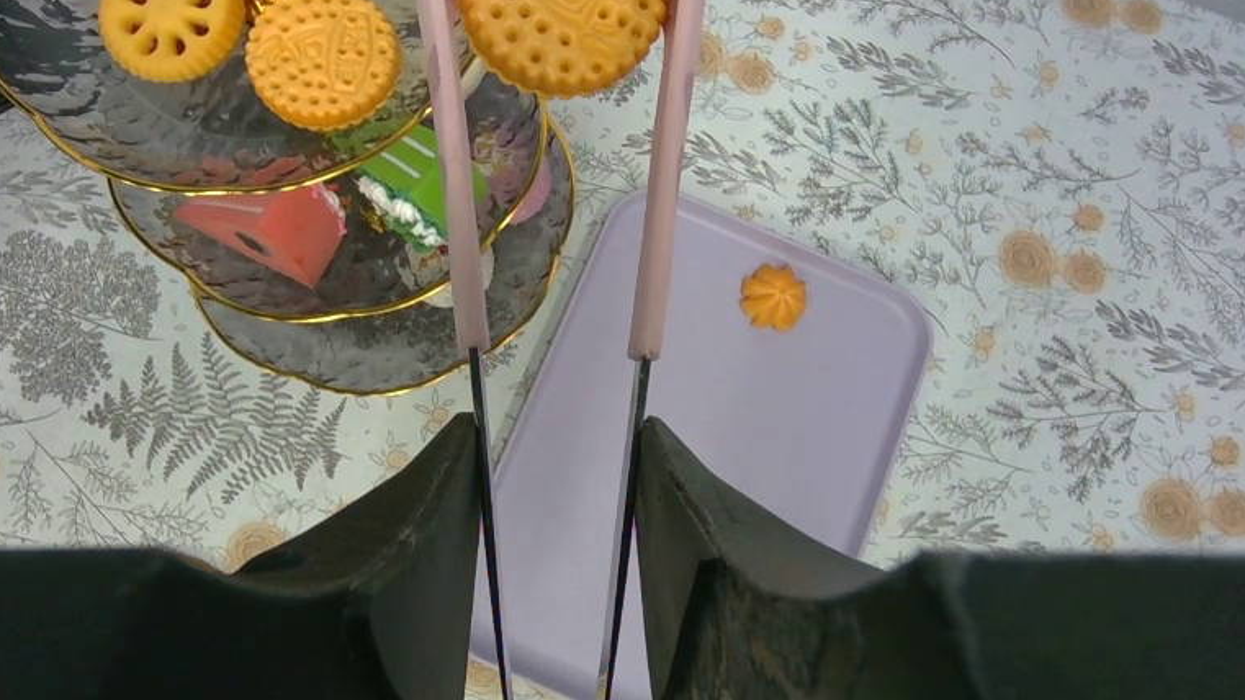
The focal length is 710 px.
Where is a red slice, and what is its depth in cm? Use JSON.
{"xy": [264, 229], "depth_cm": 28.8}
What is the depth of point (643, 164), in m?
0.47
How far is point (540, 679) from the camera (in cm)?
41.0
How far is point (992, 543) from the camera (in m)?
0.44
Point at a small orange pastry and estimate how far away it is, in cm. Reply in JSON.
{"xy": [773, 293], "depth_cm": 44.3}
